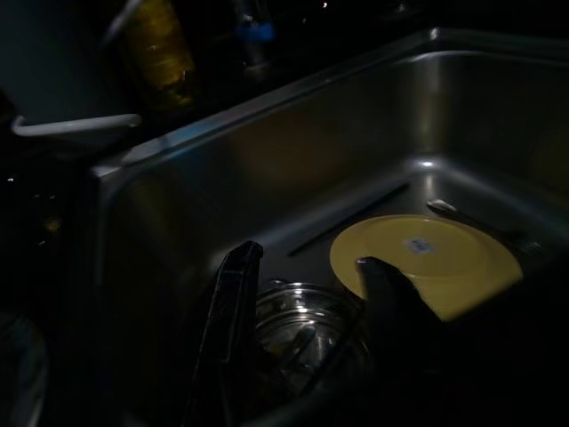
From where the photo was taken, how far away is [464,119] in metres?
0.481

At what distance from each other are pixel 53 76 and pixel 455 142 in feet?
1.617

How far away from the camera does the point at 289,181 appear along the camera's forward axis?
1.648 ft

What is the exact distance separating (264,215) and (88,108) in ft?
0.817

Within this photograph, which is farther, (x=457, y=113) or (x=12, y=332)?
(x=457, y=113)

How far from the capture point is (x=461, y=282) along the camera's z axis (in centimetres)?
37.0

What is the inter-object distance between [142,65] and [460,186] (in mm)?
452

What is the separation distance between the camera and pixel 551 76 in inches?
14.61

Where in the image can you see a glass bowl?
(306, 343)

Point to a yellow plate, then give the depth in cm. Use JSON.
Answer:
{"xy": [427, 259], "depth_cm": 40.4}

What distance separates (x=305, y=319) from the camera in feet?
1.315

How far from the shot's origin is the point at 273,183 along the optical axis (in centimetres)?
49.3

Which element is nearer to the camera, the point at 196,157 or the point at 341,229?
the point at 196,157

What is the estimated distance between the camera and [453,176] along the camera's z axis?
0.519 meters

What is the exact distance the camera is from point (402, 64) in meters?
0.478

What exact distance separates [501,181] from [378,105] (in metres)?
0.190

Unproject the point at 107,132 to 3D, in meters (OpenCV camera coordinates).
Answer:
(-0.193, -0.085, 0.382)

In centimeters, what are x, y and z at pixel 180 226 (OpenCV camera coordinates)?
(-13.3, 1.7, 44.4)
